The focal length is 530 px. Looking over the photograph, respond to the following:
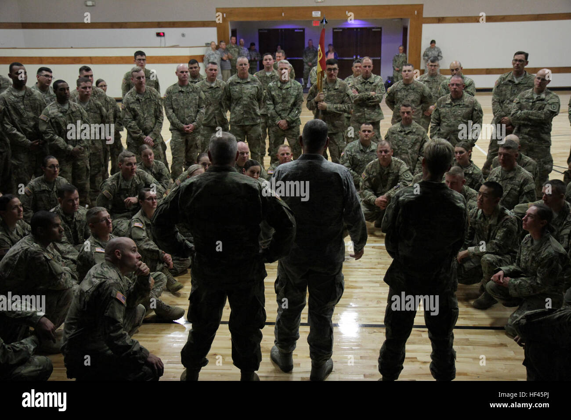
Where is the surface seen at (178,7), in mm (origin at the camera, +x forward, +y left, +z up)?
(17016, 3444, 6540)

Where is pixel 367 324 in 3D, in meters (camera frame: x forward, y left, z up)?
(4.37, -0.68, -0.95)

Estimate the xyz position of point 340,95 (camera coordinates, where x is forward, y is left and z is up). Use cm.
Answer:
(804, -84, 174)

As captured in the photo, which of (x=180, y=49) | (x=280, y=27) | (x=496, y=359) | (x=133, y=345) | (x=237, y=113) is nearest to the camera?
(x=133, y=345)

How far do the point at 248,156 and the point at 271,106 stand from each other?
2.14 metres

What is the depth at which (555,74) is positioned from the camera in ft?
57.1

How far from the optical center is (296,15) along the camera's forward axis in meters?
16.7

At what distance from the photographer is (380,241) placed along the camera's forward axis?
6.22 metres

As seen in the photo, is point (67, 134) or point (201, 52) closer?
point (67, 134)

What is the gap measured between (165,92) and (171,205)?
5174 mm

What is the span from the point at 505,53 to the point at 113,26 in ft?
42.2

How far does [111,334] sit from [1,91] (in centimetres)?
664

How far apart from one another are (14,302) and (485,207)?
387 cm

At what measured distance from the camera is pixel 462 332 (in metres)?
4.23

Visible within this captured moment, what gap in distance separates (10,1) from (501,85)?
51.8 feet

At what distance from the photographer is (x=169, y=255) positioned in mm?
4797

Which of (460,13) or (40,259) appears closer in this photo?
(40,259)

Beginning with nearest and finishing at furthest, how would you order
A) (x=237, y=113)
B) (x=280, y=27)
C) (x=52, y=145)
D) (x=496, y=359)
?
(x=496, y=359), (x=52, y=145), (x=237, y=113), (x=280, y=27)

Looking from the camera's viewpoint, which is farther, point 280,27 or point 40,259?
point 280,27

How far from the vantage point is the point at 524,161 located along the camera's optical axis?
246 inches

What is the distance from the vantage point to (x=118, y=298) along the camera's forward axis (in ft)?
10.1

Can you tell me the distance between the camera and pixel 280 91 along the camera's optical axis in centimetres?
803

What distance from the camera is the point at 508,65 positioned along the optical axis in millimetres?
17188
